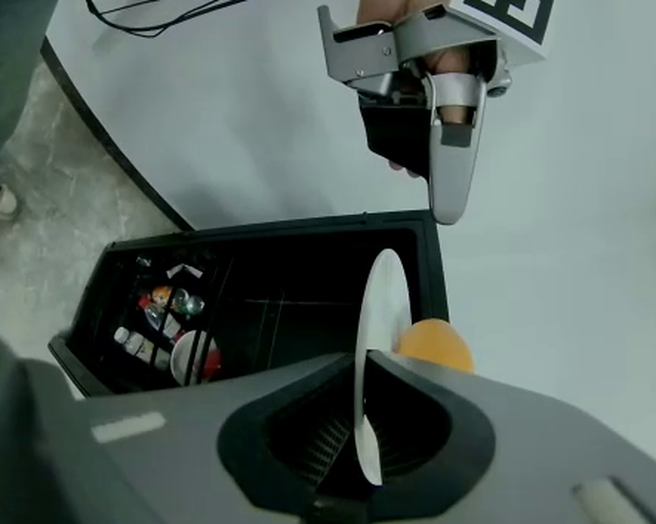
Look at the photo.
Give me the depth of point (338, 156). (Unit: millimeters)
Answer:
554 millimeters
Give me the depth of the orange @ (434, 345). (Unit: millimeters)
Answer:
144 millimeters
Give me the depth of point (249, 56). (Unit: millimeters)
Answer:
374 millimeters
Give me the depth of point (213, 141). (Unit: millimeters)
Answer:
575 millimeters
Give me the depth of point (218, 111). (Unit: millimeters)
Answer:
495 millimeters
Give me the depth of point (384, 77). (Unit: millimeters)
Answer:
123 millimeters
